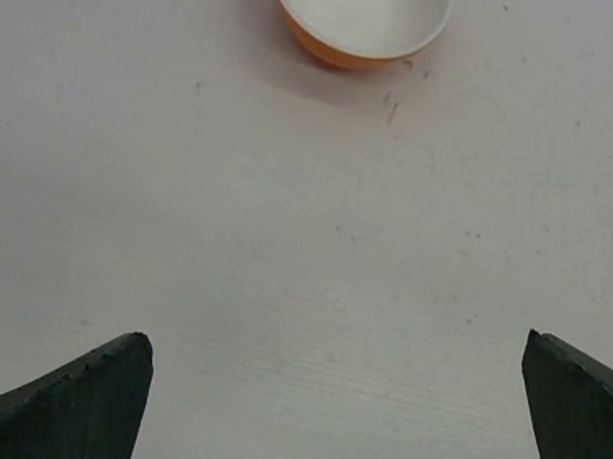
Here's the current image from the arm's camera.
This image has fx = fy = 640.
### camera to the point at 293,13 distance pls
roughly 382 millimetres

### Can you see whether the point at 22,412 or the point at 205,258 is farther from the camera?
the point at 205,258

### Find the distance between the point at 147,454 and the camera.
roughly 340 millimetres

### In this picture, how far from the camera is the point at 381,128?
roughly 425 millimetres

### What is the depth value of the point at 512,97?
roughly 451 millimetres

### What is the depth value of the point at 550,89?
roughly 460 millimetres

